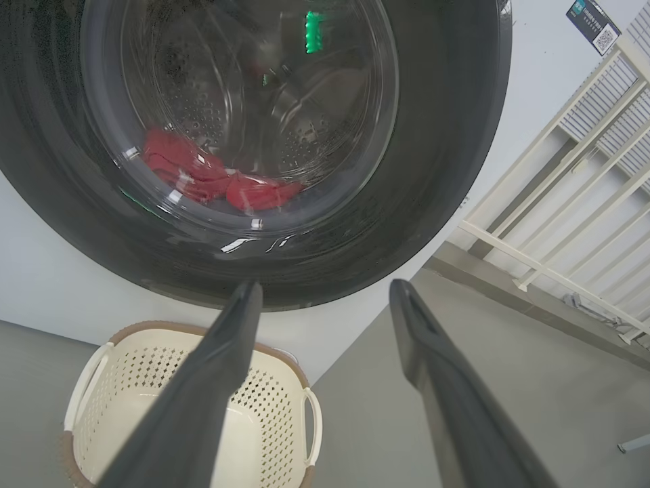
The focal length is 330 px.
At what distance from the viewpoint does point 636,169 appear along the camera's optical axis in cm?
123.8

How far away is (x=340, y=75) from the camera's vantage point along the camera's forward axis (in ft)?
1.09

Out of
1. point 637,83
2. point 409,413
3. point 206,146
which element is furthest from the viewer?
point 637,83

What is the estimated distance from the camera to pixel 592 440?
0.91 m

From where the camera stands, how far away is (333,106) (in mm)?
357

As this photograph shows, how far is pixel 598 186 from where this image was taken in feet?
4.25

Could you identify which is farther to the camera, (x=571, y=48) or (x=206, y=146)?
(x=206, y=146)

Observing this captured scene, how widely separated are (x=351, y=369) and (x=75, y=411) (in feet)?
1.79

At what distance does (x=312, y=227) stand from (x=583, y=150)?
1.31 m

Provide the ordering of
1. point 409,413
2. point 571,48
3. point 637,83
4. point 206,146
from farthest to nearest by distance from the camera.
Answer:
point 637,83
point 409,413
point 206,146
point 571,48

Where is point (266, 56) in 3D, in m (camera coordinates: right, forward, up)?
(-0.062, 0.344, 0.201)

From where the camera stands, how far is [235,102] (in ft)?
1.25

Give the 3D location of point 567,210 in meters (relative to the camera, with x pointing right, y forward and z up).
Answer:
(1.004, 1.330, 0.138)

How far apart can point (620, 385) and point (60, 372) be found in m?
1.73

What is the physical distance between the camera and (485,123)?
0.960ft

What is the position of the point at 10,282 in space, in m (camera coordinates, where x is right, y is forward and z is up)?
(-0.418, 0.420, -0.051)

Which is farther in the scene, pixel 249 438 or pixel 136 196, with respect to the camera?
pixel 249 438

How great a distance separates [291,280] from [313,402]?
19.5 centimetres

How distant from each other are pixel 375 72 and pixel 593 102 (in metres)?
1.25

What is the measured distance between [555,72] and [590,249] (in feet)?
4.96

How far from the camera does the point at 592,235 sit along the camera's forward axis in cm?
142.0

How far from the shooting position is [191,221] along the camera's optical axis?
1.296 feet

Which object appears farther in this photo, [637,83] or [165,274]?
[637,83]
